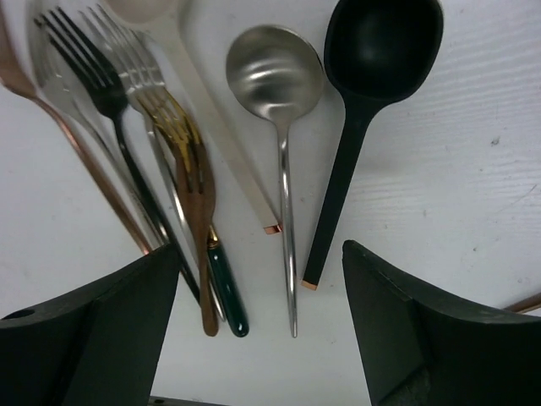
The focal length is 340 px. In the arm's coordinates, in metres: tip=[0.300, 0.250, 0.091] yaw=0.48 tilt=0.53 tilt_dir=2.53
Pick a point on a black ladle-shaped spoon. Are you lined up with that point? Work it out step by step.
Black ladle-shaped spoon: pixel (382, 42)
Spot straight below the gripper: (290, 197)
Offset right in the picture ≈ 0.045 m
Offset up in the picture ≈ 0.084 m
Picture right, in the arm's axes = (cos(yaw), sin(yaw)) = (cos(0.48), sin(0.48)) = (0.887, 0.462)
Picture up, in the arm's axes = (-sin(yaw), cos(yaw)) = (-0.462, 0.887)
Move = offset right × picture right + offset up × picture up = 0.045 × (0.887, 0.462) + 0.084 × (-0.462, 0.887) = (0.001, 0.095) m
Target = tip + move = (0.300, 0.250) + (0.001, 0.095) = (0.301, 0.345) m
Length of the move = √(0.001² + 0.095²) = 0.095 m
Lined up (within 0.02 m)? 0.095 ≥ 0.02, so no
